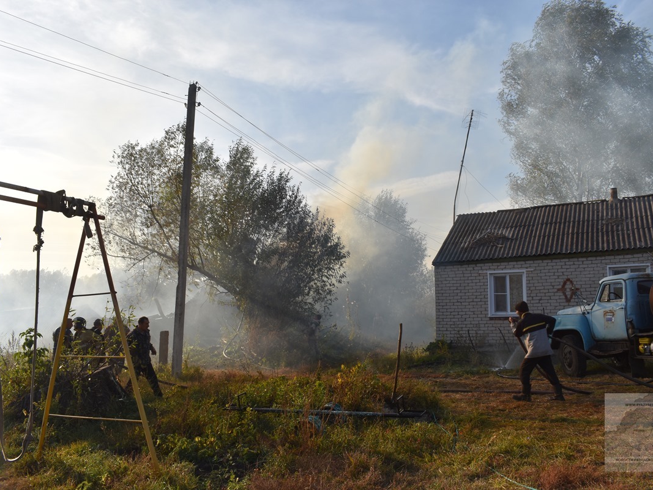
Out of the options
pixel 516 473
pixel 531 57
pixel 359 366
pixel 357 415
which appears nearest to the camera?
pixel 516 473

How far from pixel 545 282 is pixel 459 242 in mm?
3173

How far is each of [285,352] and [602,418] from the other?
12.2 metres

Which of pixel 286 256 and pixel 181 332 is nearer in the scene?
pixel 181 332

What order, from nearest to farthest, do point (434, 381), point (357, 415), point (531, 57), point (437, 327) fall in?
1. point (357, 415)
2. point (434, 381)
3. point (437, 327)
4. point (531, 57)

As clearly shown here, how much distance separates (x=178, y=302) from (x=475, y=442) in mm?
8939

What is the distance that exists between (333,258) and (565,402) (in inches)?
488

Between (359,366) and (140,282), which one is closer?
(359,366)

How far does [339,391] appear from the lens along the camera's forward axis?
7627 millimetres

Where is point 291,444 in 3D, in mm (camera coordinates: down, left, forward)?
(2350, 410, 6044)

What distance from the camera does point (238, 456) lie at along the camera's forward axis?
5.88 m

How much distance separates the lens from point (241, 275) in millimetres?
18254

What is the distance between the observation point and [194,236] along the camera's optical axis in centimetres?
1855

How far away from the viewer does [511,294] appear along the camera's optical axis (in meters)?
16.2

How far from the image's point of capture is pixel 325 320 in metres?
24.8

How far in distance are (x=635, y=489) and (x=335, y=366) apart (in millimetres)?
12297

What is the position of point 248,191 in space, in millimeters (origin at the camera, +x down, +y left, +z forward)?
(-1964, 2875, 18877)

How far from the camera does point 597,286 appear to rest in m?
14.7

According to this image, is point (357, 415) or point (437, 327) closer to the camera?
point (357, 415)

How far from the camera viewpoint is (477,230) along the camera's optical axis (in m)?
18.0

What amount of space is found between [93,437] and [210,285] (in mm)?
12698

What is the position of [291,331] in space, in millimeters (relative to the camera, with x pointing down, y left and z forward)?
(3167, 1308, 18922)

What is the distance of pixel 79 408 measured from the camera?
8.14 m
